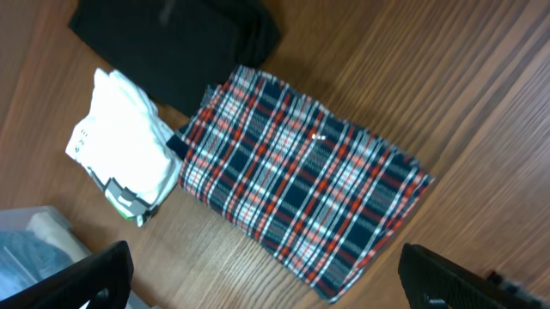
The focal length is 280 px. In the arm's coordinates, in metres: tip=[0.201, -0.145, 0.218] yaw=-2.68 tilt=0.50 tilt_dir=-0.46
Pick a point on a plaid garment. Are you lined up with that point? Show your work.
Plaid garment: pixel (304, 179)
Where the gripper would land: (334, 181)
Gap right in the picture ≈ -0.029 m
Gap up in the picture ≈ 0.001 m
Picture right, in the arm's axes = (cos(yaw), sin(yaw)) = (cos(-2.68), sin(-2.68)) = (-0.895, -0.445)
Picture up, in the arm's axes = (-sin(yaw), cos(yaw)) = (0.445, -0.895)
Move = gap right × picture right + gap up × picture up = -0.029 × (-0.895, -0.445) + 0.001 × (0.445, -0.895) = (0.026, 0.012) m
New position = tip + move = (0.201, -0.145) + (0.026, 0.012) = (0.227, -0.133) m
Length of the move = √(0.026² + 0.012²) = 0.029 m
Lined up (within 0.02 m)? 0.029 ≥ 0.02, so no
